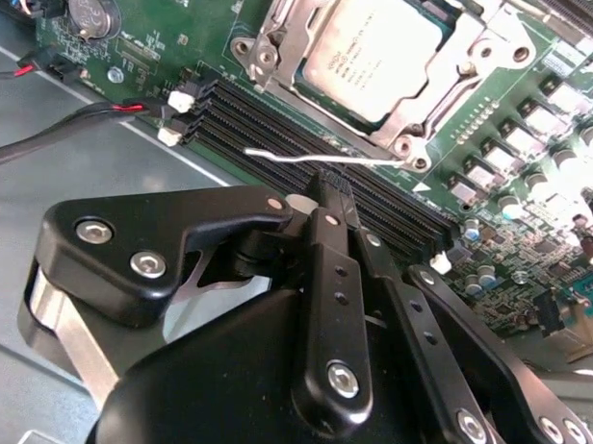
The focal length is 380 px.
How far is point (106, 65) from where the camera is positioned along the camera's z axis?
185 mm

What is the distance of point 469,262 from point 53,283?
0.19 meters

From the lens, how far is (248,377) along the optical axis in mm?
64

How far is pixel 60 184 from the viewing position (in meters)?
0.16

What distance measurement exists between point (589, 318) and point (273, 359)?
0.622ft

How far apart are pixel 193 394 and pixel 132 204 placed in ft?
0.15

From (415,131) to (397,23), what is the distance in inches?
1.74

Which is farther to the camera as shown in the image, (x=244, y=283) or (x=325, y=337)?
(x=244, y=283)

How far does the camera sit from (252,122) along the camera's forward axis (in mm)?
177

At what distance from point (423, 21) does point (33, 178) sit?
16.7 centimetres

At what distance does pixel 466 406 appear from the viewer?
0.228 ft

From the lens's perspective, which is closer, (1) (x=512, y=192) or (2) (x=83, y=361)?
(2) (x=83, y=361)

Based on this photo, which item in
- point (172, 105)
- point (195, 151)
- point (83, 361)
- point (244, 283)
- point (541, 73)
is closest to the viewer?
point (83, 361)

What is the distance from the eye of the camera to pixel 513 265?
193 mm

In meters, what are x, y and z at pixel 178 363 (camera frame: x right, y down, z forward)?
(-0.019, 0.023, 0.061)

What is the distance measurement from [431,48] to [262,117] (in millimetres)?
77

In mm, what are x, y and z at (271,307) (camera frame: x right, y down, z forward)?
(-5, 18, 82)

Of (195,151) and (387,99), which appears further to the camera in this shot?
(195,151)

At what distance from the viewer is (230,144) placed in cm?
19.0

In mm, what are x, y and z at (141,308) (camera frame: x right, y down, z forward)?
(-28, 16, 69)

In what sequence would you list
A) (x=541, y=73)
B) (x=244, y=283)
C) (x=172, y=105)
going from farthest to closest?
(x=172, y=105) > (x=541, y=73) > (x=244, y=283)

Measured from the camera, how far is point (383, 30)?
0.448 feet

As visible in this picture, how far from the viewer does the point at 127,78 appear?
0.608ft
